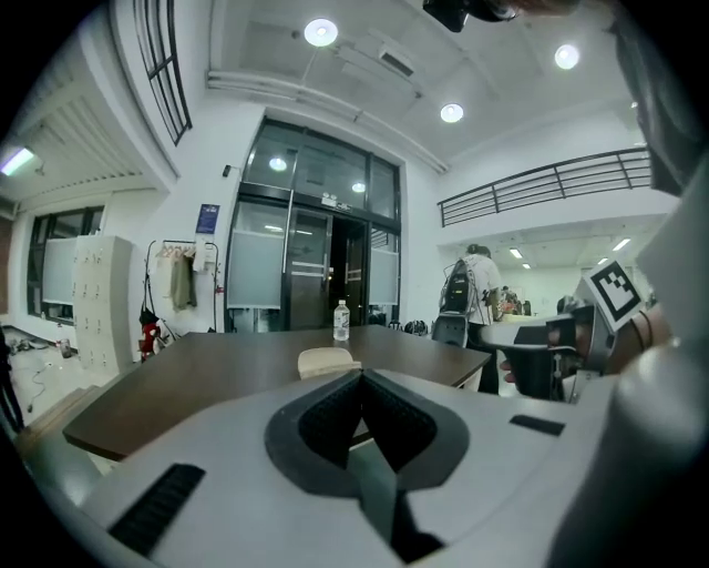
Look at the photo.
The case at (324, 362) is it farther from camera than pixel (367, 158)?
No.
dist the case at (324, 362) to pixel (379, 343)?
1.3 ft.
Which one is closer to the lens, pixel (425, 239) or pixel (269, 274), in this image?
Pixel (269, 274).
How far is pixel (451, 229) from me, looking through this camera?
12.6 ft.
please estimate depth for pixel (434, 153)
12.3 ft.
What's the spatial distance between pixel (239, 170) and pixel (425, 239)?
13.4 ft.
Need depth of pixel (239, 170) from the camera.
6.8 ft.
